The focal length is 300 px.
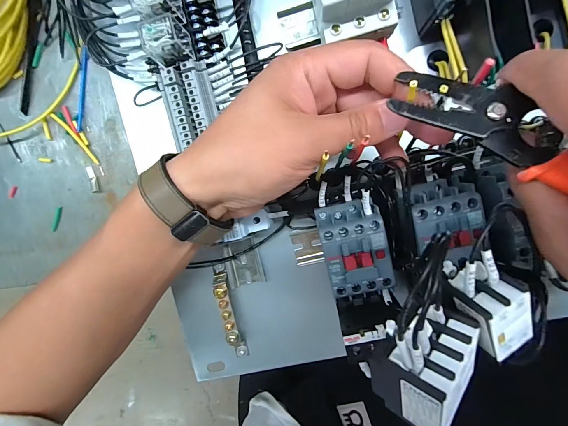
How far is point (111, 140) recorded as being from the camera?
12.58 inches

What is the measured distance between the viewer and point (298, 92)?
0.564ft

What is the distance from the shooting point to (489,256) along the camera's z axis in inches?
5.76

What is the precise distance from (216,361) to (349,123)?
0.274 metres

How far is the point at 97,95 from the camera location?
316 mm

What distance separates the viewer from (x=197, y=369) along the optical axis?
1.046 ft

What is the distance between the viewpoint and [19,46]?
305mm

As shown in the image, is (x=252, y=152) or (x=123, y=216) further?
(x=123, y=216)

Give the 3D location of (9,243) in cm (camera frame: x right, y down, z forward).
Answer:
(-30.8, 3.4, 34.1)

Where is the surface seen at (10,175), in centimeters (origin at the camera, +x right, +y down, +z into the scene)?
(-30.1, -4.1, 33.5)

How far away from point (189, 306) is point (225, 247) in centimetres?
7.7

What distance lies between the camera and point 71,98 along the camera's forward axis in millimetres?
318

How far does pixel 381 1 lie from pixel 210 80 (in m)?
0.143

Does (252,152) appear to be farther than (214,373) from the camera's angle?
No

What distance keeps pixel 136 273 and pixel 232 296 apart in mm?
124

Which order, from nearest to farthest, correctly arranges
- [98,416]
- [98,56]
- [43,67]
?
[98,56], [43,67], [98,416]

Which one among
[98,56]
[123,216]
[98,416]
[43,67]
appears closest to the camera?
[123,216]

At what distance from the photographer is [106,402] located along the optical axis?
1039mm

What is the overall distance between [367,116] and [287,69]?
2.05 inches

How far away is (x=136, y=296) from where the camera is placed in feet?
0.700

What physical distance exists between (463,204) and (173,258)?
200 millimetres

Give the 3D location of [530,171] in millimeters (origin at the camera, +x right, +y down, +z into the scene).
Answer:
(114, -19, 140)

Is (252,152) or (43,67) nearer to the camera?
(252,152)
